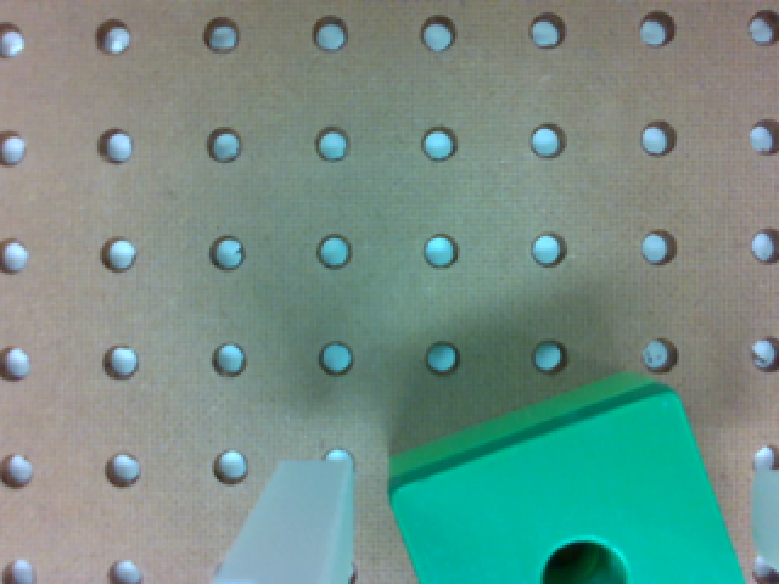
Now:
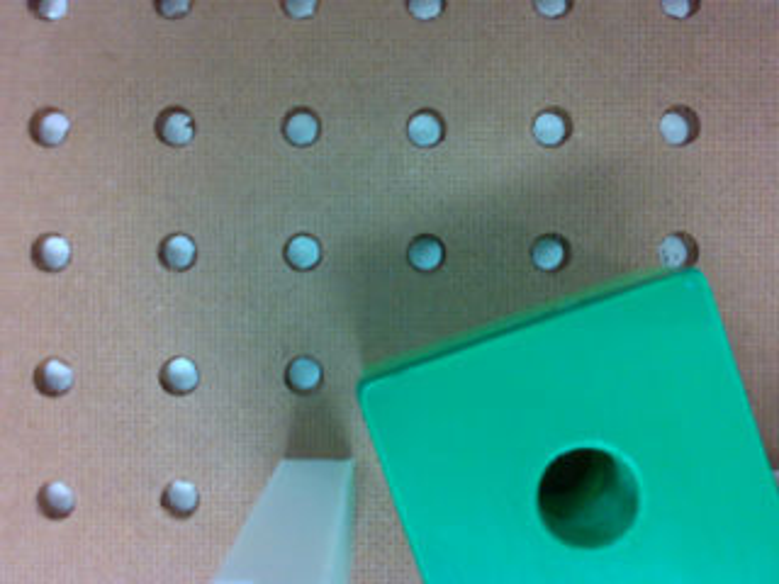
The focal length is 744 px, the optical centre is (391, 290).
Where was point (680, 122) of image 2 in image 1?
[659, 242]
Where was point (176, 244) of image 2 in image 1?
[227, 351]
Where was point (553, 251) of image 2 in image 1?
[552, 355]
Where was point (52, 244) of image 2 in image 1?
[120, 354]
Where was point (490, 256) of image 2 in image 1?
[498, 360]
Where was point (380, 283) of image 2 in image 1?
[403, 384]
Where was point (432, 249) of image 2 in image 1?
[447, 353]
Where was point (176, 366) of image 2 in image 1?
[227, 457]
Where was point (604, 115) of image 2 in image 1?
[594, 239]
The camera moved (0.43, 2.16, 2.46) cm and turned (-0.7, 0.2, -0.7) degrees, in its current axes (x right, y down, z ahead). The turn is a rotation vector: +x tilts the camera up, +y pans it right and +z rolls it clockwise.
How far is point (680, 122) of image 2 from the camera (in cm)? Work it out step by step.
Match in image 1: (659, 242)
Lens distortion: small
Without the rotation = (659, 242) rotated by (0.7, -0.2, 0.7) degrees = (657, 236)
Disparity in y = 236 - 122 = 114 px
Pixels from centre = 236 - 290 = -54 px
Depth = (focal length × move down - pixels from centre × move ahead) / disparity = (744 × 2.16 - (-54) × 2.46) / 114 = (1607.04 - (-132.84)) / 114 = 1739.88 / 114 = 15.3 cm
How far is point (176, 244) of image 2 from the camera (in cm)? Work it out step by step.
Match in image 1: (227, 351)
Lens distortion: small
Without the rotation = (227, 351) rotated by (0.7, -0.2, 0.7) degrees = (224, 340)
Disparity in y = 340 - 244 = 96 px
Pixels from centre = 340 - 290 = 50 px
Depth = (focal length × move down - pixels from centre × move ahead) / disparity = (744 × 2.16 - 50 × 2.46) / 96 = (1607.04 - 123) / 96 = 1484.04 / 96 = 15.5 cm
